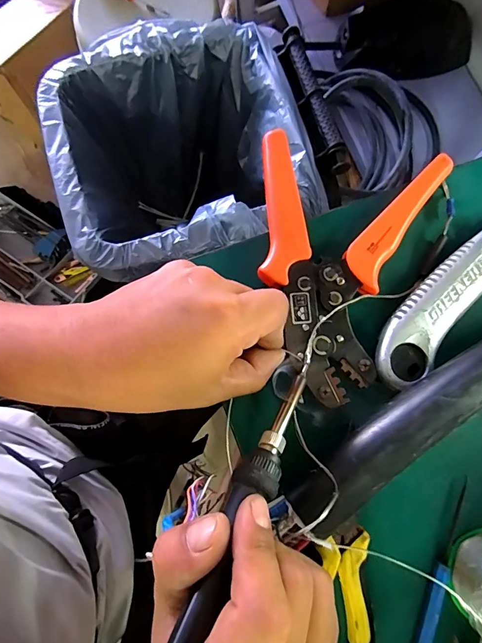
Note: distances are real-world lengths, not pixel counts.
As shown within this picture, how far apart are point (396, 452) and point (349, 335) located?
7.7cm

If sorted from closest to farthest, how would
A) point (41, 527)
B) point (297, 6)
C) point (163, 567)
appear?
point (163, 567)
point (41, 527)
point (297, 6)

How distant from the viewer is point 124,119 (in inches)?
29.40

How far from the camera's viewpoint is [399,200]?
0.263m

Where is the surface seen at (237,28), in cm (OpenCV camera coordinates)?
(-0.6, -49.3, 67.0)

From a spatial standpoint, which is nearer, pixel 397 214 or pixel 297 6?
pixel 397 214

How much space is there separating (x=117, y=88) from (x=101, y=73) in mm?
32

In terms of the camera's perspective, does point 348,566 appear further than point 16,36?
No

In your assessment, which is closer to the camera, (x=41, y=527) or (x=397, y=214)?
(x=397, y=214)

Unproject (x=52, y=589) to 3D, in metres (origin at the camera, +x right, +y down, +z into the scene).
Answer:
(-0.139, 0.198, 0.284)

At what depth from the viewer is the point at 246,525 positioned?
161mm

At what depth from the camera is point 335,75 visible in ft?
3.582

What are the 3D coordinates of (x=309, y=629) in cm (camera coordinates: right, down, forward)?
(2.8, 12.7, 15.8)

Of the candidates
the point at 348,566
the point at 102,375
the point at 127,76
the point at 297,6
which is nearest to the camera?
the point at 102,375

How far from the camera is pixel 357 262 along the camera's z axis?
0.256 meters

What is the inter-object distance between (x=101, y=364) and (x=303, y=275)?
5.38 inches

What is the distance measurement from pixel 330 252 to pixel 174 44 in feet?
1.984

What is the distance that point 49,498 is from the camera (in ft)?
1.101

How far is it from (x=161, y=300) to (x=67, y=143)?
0.565 metres

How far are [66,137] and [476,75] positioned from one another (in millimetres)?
1157

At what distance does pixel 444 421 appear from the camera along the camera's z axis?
0.207 meters

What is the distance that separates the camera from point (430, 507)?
0.790 ft

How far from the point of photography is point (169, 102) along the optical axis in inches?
29.37
